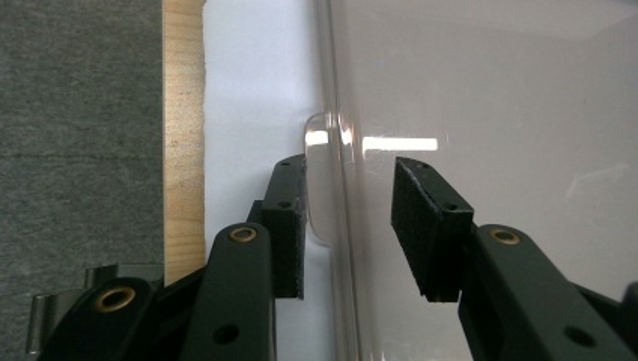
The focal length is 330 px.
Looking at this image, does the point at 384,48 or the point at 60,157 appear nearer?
the point at 384,48

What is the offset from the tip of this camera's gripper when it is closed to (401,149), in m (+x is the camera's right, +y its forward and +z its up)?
(0.020, 0.008, 0.013)

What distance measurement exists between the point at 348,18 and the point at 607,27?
0.529 ft

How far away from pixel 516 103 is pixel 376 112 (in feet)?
0.25

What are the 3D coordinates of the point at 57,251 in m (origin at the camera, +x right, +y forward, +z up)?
(-0.515, 0.639, -0.141)

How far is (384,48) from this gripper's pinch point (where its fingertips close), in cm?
5.4

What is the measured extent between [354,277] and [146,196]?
708mm

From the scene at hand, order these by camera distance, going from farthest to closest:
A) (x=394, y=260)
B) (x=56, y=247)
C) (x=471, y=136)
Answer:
(x=56, y=247), (x=471, y=136), (x=394, y=260)

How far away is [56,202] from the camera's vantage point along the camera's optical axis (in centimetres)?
64.8

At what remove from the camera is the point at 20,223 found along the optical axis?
0.63 m

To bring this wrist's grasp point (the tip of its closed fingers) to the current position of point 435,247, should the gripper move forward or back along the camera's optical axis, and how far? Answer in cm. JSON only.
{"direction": "back", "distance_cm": 3.8}

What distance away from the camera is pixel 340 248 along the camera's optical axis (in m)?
0.10

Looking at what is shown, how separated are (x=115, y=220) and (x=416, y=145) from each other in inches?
28.59

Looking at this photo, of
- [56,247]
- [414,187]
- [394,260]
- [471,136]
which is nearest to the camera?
[414,187]

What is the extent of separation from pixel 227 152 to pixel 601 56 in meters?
0.20

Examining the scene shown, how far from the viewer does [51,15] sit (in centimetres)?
68.9

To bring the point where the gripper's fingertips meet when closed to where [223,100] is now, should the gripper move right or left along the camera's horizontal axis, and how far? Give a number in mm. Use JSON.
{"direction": "left", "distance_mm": 42}

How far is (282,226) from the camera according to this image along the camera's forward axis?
7.1 cm

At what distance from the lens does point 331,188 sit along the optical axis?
0.10 m

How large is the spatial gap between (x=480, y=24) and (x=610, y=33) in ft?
0.30

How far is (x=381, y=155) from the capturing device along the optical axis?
11.5 cm

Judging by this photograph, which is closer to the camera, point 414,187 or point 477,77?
point 414,187

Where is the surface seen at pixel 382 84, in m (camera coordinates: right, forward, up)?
(0.023, 0.120, 0.035)

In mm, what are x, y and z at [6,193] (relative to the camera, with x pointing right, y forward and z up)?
(-602, 626, -25)

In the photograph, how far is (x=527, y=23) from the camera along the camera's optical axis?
0.16 meters

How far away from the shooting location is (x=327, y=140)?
0.10 m

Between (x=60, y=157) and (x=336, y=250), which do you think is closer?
(x=336, y=250)
